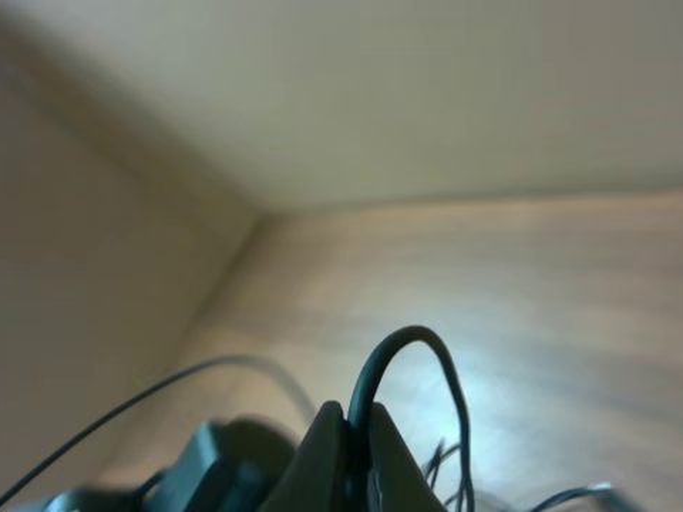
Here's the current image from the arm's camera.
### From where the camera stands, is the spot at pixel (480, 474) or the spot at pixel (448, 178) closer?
the spot at pixel (480, 474)

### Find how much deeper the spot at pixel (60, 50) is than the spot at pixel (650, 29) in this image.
around 0.473m

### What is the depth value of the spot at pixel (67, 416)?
around 0.841m

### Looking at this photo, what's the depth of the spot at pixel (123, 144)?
around 0.895m

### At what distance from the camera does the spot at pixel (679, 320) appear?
around 0.380m

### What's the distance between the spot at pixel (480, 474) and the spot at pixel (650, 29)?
around 0.395m

